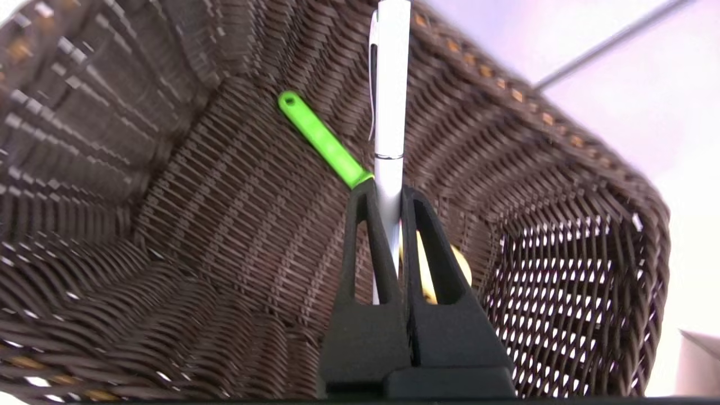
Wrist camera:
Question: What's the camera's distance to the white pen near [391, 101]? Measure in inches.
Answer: about 4.5 inches

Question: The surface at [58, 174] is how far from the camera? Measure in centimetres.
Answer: about 14.8 centimetres

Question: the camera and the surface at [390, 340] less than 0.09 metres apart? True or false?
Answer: true

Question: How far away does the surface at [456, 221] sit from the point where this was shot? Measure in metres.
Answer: about 0.268 metres

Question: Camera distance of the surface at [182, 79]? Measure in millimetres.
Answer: about 192 millimetres

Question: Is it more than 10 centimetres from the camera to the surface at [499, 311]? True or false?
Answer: true

